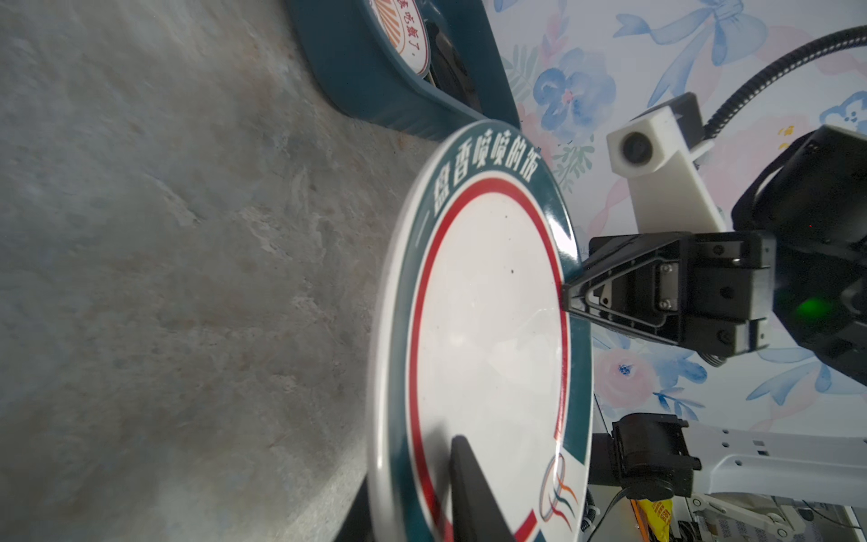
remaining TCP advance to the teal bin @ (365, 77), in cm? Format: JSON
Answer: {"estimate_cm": 17.6}
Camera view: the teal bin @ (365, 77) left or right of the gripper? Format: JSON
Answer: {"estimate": "left"}
